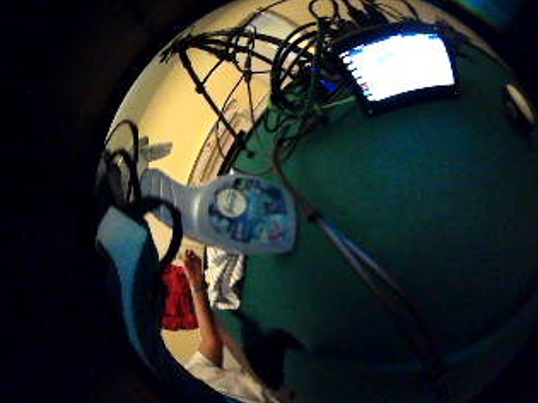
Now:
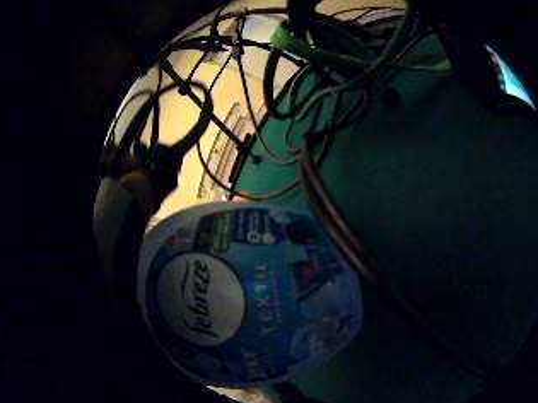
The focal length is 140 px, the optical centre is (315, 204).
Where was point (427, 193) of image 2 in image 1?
[326, 164]
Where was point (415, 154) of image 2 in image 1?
[326, 148]
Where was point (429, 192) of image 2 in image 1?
[327, 163]
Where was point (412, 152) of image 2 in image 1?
[325, 147]
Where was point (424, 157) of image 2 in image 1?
[329, 149]
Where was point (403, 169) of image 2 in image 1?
[320, 155]
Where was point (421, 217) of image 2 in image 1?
[321, 174]
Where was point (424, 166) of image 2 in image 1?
[328, 153]
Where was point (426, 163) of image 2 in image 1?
[329, 151]
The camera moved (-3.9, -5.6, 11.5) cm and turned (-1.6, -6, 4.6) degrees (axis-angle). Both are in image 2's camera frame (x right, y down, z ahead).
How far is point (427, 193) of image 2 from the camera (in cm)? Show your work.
Same point in image 1: (326, 164)
Lens distortion: too large to triangulate
Estimated depth ≈ 6.7 cm
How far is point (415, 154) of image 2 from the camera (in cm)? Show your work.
Same point in image 1: (326, 148)
Lens distortion: too large to triangulate
Estimated depth ≈ 7.6 cm
